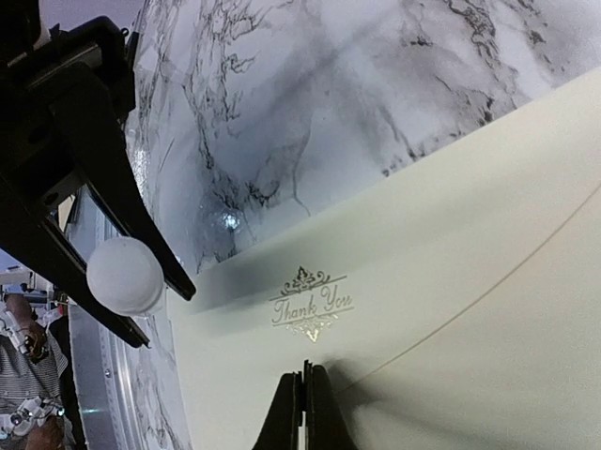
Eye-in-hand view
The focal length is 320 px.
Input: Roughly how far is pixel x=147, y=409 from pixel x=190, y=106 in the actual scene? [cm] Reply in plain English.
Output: approx 23cm
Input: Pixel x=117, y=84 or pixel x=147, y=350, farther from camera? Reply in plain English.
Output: Farther: pixel x=147, y=350
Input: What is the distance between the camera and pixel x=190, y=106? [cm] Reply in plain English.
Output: Somewhere near 20cm.
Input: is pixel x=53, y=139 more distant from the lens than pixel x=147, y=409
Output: no
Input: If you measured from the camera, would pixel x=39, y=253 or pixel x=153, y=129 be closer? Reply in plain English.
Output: The closer one is pixel x=39, y=253.
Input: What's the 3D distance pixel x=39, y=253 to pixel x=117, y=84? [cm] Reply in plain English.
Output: Straight line: 7cm.
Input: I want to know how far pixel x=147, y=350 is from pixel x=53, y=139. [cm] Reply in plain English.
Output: About 17cm, straight-line.
